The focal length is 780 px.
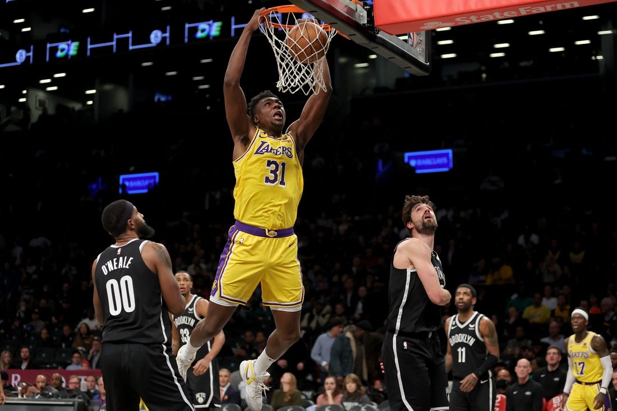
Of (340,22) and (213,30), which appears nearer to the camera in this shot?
(340,22)

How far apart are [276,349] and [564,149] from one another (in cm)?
1574

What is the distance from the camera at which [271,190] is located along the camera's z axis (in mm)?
5938

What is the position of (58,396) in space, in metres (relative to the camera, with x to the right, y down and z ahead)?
(-3.85, 2.93, 11.95)

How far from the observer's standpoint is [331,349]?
538 inches

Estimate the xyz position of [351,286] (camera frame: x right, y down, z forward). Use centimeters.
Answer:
(92, 170, 1639)

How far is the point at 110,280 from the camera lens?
529cm

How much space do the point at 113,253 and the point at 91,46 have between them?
19.6 meters

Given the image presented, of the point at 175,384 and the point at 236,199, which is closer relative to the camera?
the point at 175,384

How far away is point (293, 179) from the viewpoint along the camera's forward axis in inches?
238

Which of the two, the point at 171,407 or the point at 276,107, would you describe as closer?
the point at 171,407

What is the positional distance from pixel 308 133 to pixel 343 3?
1.10 meters

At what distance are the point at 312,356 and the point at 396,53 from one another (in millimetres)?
8314

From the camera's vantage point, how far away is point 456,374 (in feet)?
30.9

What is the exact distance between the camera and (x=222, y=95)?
27469 mm

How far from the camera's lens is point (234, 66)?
5.86 metres

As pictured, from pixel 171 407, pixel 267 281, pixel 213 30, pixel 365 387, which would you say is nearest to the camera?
pixel 171 407

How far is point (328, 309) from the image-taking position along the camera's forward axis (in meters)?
15.6

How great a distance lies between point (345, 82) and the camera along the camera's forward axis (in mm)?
26453

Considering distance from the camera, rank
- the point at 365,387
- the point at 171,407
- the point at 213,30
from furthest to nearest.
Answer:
the point at 213,30
the point at 365,387
the point at 171,407

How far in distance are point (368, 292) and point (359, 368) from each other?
2.87 meters

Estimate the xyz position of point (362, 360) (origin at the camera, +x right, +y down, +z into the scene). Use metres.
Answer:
(0.94, 2.69, 13.46)

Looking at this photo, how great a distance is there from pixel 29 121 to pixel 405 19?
79.9 feet
